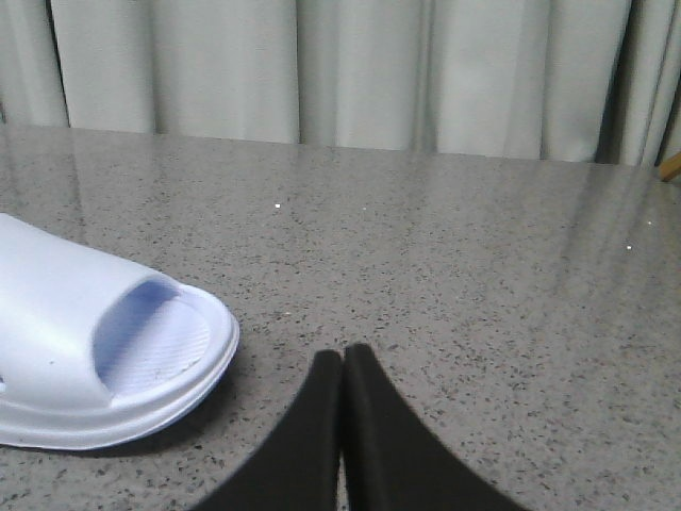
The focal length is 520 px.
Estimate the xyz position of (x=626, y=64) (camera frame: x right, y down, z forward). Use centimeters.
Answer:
(32.9, -21.0, 61.5)

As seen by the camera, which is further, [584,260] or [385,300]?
[584,260]

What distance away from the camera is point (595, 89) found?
23.94 inches

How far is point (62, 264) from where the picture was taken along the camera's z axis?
223 mm

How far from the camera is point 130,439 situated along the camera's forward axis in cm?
19.0

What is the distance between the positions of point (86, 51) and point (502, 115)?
47.4cm

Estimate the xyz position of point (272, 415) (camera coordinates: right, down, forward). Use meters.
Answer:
(-0.030, 0.071, 0.218)

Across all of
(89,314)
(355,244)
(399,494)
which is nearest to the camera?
(399,494)

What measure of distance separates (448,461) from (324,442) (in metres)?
0.018

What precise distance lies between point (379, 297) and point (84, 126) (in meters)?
0.469

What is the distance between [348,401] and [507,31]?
0.586 meters

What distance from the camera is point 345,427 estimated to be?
92mm

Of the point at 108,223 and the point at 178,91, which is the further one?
the point at 178,91

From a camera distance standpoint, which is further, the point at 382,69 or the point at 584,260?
the point at 382,69

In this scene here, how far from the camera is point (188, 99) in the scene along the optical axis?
1.985 ft

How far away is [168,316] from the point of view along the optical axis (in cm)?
24.5

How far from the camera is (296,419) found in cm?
8.4

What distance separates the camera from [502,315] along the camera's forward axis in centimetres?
30.0

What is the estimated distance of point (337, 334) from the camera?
0.272 metres

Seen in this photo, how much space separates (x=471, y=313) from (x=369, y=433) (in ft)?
0.763

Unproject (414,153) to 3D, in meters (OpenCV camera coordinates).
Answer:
(0.082, -0.106, 0.612)

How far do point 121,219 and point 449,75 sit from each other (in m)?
0.398

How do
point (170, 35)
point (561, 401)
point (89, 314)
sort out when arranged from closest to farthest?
1. point (89, 314)
2. point (561, 401)
3. point (170, 35)
